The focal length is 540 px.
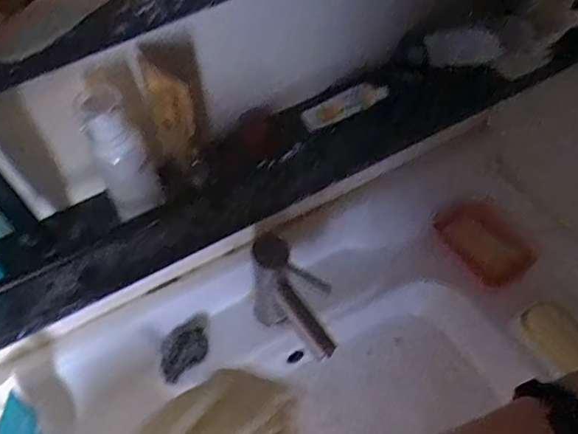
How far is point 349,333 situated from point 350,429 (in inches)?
5.03

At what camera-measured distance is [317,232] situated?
2.591ft

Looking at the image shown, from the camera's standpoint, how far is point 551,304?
0.758 m

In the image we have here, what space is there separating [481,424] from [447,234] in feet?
1.427

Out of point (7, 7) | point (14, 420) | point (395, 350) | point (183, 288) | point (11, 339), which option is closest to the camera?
point (7, 7)

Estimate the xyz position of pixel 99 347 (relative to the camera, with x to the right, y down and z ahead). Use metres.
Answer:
(-0.245, 0.168, 0.685)

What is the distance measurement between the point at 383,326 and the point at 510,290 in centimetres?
17.9

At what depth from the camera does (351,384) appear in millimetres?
763

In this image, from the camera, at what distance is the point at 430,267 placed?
861 mm

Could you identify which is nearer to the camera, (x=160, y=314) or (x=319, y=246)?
(x=160, y=314)

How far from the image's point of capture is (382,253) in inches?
33.29

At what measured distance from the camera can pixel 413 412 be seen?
0.774 metres

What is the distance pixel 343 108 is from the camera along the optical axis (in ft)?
1.734

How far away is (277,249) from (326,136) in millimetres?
147

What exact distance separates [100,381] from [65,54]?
528 mm

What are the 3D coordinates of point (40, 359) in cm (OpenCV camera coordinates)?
(-30.7, 17.7, 65.2)

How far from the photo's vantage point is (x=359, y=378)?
77.0 cm

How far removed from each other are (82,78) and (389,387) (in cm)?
59.2

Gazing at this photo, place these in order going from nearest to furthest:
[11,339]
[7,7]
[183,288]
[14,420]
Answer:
[7,7]
[11,339]
[14,420]
[183,288]

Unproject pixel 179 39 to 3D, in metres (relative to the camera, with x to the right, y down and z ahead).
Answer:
(-0.088, -0.142, 0.429)

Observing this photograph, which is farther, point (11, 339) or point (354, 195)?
point (354, 195)

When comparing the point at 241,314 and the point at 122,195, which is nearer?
the point at 122,195

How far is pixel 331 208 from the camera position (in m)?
0.739
